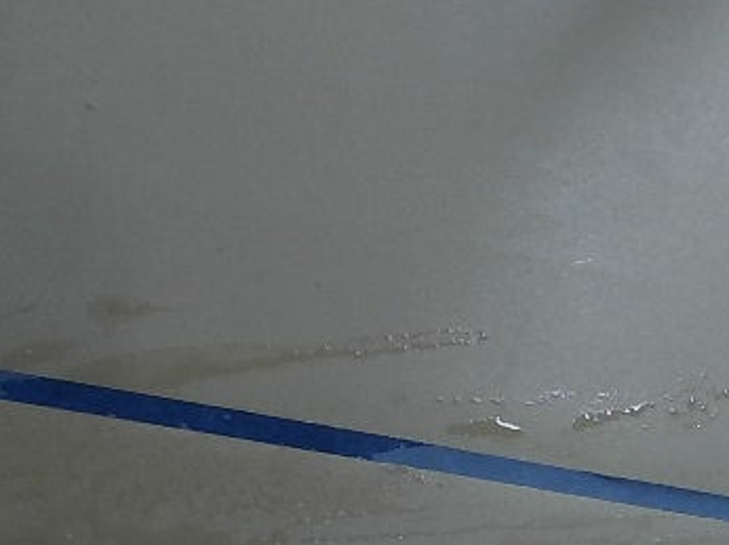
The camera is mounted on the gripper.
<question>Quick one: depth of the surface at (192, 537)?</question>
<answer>0.338 m</answer>
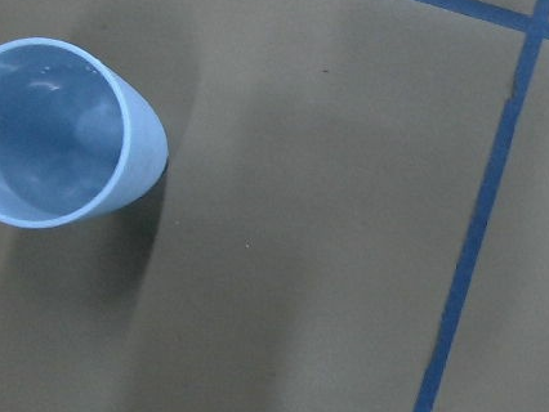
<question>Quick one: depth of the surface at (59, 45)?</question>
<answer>0.245 m</answer>
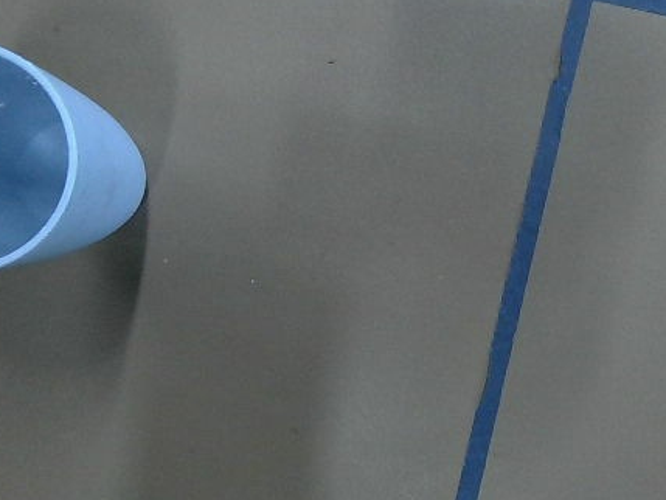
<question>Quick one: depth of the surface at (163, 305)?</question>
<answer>0.349 m</answer>
